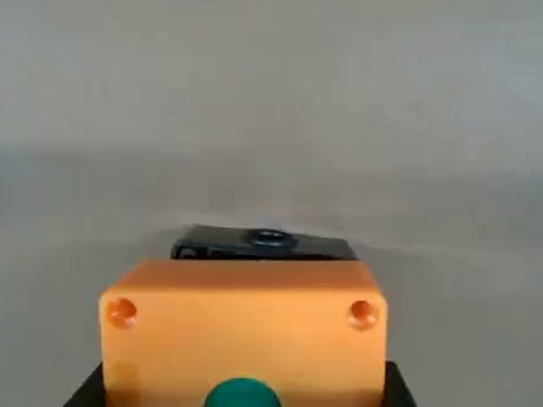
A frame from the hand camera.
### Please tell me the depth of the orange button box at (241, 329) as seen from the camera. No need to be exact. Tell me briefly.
Roughly 121 mm from the viewpoint.

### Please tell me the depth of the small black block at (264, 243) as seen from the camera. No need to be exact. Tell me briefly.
Roughly 183 mm from the viewpoint.

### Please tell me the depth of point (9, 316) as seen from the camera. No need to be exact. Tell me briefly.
Roughly 203 mm from the viewpoint.

